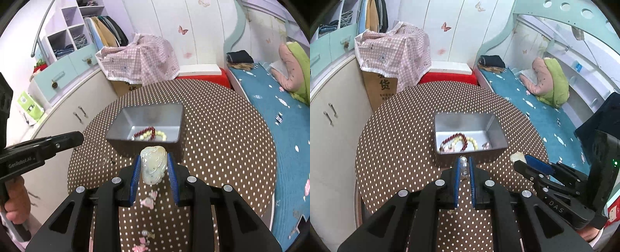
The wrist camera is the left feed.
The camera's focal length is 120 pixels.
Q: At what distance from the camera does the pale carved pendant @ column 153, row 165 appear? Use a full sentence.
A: The picture puts the pale carved pendant @ column 153, row 165 at a depth of 119 mm.
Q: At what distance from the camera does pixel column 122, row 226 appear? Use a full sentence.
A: The picture puts pixel column 122, row 226 at a depth of 152 mm.
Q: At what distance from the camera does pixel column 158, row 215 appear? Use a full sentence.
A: The picture puts pixel column 158, row 215 at a depth of 157 mm.
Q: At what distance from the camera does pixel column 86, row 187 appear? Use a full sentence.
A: The picture puts pixel column 86, row 187 at a depth of 225 mm.
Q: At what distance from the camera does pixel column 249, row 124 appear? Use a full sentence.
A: The picture puts pixel column 249, row 124 at a depth of 215 mm.
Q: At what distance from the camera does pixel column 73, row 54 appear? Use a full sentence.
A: The picture puts pixel column 73, row 54 at a depth of 730 mm.
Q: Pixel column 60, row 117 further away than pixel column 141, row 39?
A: No.
